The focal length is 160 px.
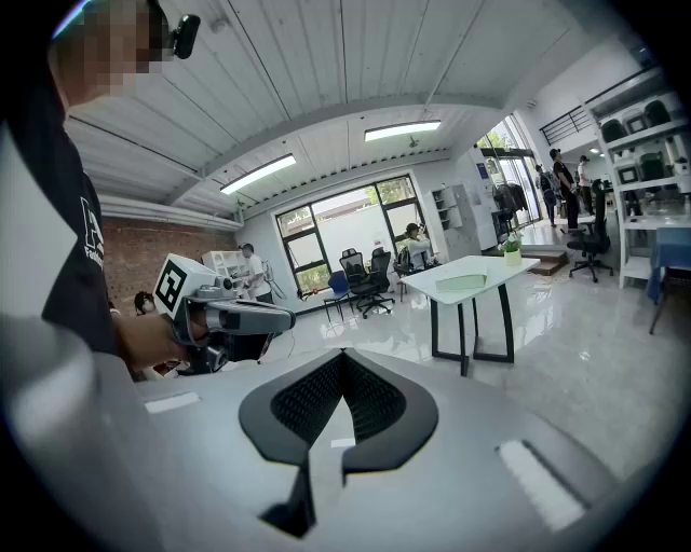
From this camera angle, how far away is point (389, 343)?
1.731 m

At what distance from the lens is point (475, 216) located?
302.9 cm

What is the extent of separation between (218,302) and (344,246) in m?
3.810

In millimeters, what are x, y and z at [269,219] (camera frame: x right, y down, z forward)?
(-1860, -1218, 3679)

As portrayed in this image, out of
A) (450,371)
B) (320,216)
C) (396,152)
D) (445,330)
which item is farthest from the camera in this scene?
(320,216)

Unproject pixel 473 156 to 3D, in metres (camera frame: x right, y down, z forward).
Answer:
(3.483, -3.078, 3.248)

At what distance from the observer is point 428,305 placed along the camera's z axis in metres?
2.302

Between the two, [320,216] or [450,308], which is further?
[320,216]

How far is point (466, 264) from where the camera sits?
3.476 ft

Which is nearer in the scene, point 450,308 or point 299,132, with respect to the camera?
point 299,132

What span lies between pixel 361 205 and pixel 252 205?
8.725 ft

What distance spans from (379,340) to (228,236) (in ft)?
13.280

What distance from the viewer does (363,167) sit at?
132.05 inches

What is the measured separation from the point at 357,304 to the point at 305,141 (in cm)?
293.0

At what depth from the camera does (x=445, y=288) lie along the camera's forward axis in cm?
76.3

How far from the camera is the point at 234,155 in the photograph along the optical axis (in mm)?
1617

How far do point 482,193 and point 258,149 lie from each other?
4.982 m

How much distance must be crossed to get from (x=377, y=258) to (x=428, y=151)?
302.4 centimetres

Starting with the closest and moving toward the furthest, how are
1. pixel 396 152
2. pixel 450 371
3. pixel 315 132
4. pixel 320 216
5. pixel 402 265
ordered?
pixel 450 371 → pixel 315 132 → pixel 402 265 → pixel 396 152 → pixel 320 216

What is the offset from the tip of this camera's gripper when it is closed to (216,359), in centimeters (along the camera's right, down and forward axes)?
(-15.8, 6.2, 5.4)

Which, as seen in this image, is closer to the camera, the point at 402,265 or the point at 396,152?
the point at 402,265

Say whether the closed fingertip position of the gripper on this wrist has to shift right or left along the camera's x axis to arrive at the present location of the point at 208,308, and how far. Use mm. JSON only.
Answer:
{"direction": "left", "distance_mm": 162}

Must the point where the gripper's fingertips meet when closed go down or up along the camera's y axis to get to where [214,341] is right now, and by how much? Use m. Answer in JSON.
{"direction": "down", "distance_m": 0.045}

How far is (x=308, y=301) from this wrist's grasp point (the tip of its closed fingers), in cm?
386.3

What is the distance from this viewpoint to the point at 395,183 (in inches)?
147.20

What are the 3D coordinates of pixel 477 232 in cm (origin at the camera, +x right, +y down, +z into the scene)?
(297.5, -83.6, 305.7)

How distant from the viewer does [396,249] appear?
153.34 inches
